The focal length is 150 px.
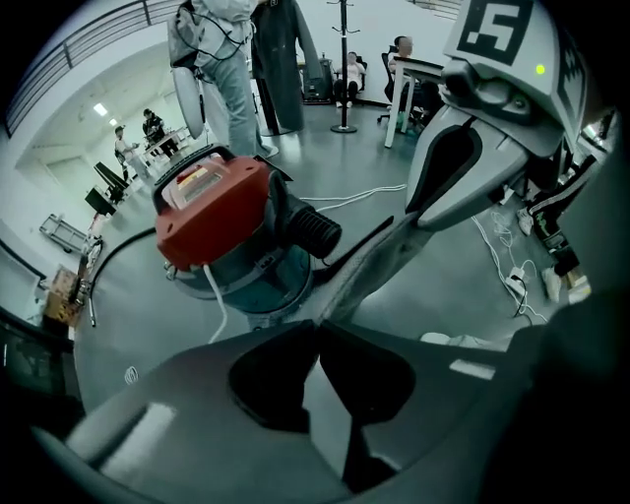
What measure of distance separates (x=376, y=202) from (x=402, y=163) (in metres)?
0.563

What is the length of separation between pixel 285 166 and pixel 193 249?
3.425 feet

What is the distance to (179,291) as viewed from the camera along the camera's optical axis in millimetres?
547

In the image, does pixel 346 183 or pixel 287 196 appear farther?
pixel 346 183

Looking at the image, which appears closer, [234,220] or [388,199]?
[234,220]

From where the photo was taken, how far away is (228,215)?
154mm

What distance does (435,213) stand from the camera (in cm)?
9.3

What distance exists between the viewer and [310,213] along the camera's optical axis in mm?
176

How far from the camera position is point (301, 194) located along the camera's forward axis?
0.798 meters

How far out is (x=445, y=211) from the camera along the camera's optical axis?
0.085 m

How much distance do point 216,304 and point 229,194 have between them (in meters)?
0.546

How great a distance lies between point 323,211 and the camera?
0.713m

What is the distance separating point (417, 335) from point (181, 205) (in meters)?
0.669

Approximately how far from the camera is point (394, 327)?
1.392 ft

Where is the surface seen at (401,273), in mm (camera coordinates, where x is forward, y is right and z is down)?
(519, 331, 89)

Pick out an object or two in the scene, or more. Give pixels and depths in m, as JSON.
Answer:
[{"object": "vacuum cleaner", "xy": [221, 231], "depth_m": 0.157}]

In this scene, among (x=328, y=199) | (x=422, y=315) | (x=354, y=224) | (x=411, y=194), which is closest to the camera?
(x=411, y=194)

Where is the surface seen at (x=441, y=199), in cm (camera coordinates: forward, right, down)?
(8.8, 9.5, -3.8)
